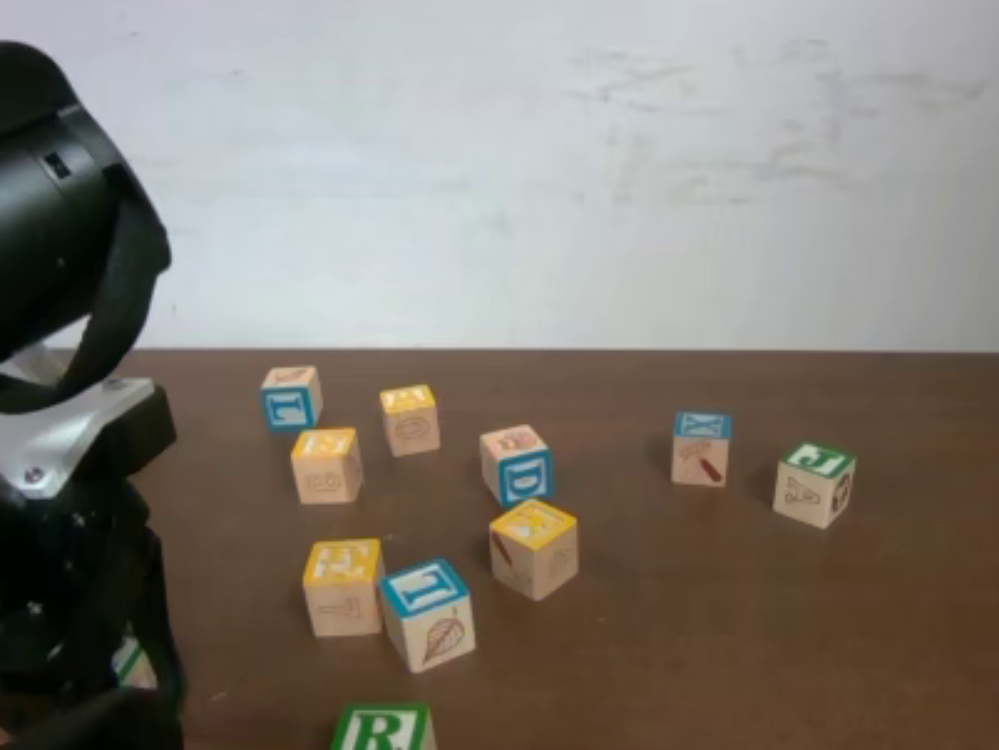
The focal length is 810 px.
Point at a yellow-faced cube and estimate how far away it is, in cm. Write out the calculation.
Position in the image: (533, 535)
Endpoints: (534, 500), (534, 599)
Size in the image = 599 - 500 = 99 px
Real size ≈ 4.7 cm
Distance = focal length × real size / size in the image = 810 × 4.7 / 99 = 38.5 cm
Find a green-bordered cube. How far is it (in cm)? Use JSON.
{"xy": [383, 743], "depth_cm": 26.6}
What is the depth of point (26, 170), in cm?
18.0
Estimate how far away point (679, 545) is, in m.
0.411
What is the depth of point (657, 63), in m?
0.531
